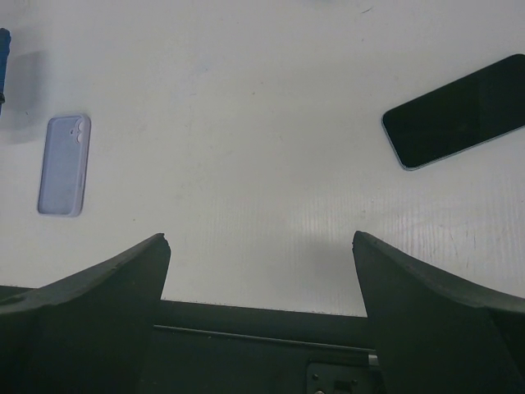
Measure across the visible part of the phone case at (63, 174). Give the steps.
Actual span ≈ 15.3 cm
Opposite edges: (59, 215), (69, 116)
Span in the image = √((69 - 59)² + (215 - 116)²) = 100 px
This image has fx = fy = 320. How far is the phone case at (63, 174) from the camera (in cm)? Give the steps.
Depth = focal length × actual span / span in the image = 320 × 15.3 / 100 = 49.0 cm
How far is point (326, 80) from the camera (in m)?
0.374
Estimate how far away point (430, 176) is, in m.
0.329
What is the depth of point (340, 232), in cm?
35.3
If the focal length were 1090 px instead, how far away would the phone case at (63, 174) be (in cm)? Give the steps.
Depth = focal length × actual span / span in the image = 1090 × 15.3 / 100 = 166.8 cm
